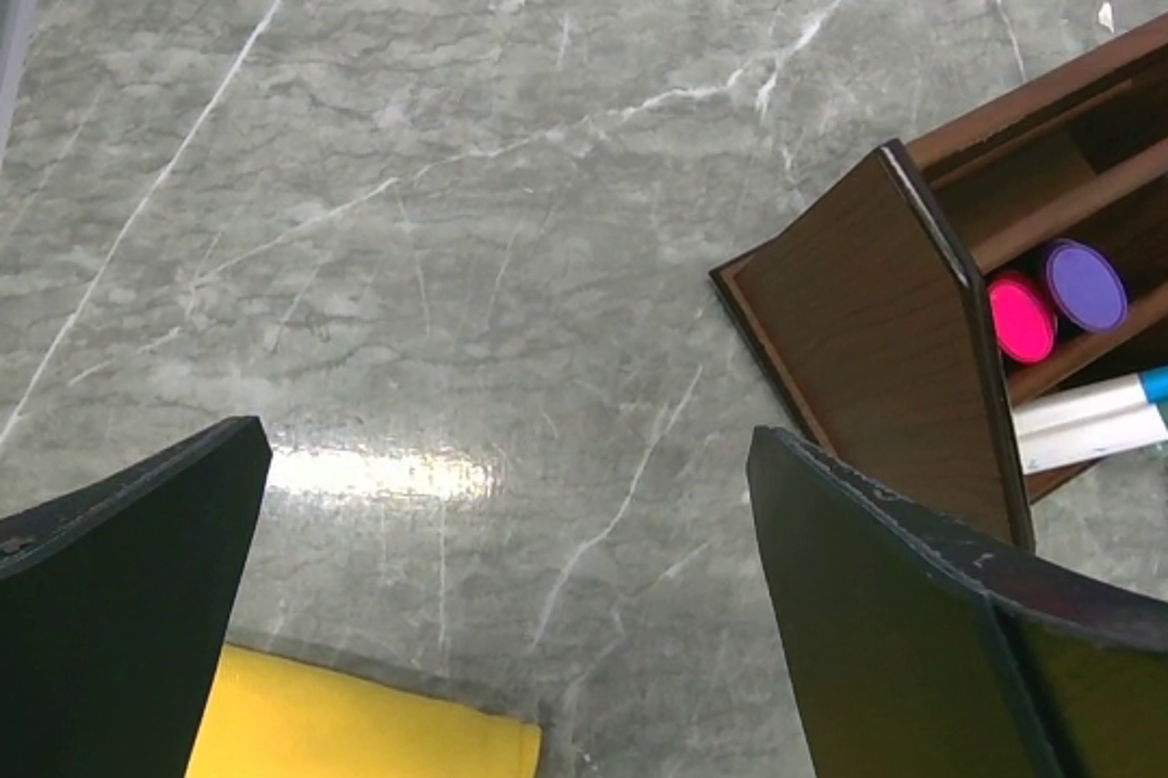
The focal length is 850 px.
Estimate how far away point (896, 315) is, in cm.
25.6
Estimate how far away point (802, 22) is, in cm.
39.9
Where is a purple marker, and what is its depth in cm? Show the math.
Location: (1088, 293)
Edge pixels: (1062, 242), (1107, 331)
Size in the image = √((1107 - 1062)² + (331 - 242)²) = 100 px
Physical size ≈ 2.7 cm
Distance from the camera = focal length · physical size / size in the image = 850 · 2.7 / 100 = 22.9 cm
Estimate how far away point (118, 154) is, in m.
0.348
